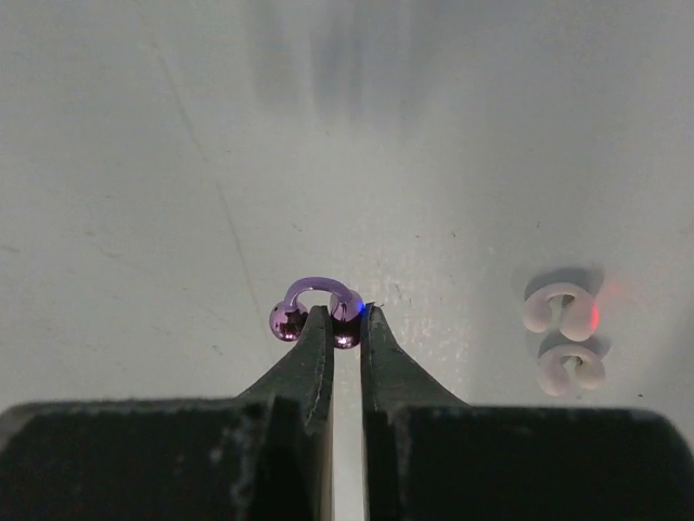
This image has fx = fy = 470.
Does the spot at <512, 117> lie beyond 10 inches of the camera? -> No
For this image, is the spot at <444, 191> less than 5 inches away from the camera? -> No
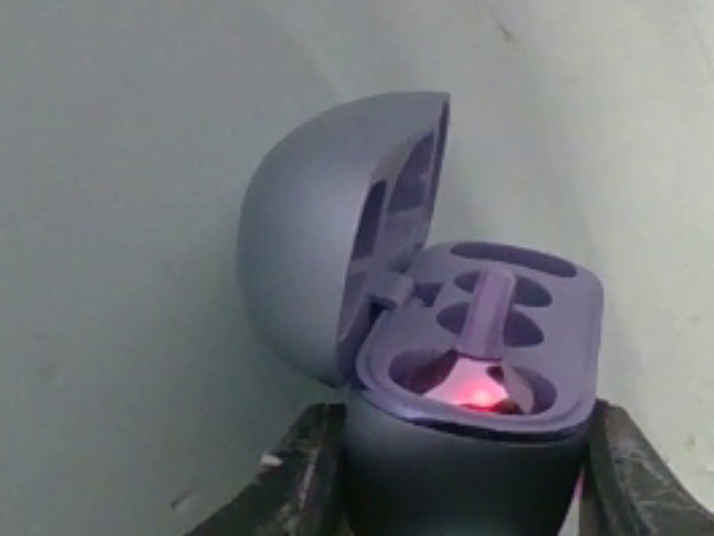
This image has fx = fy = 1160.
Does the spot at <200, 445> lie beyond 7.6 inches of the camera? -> No
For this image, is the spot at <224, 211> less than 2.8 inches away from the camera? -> No
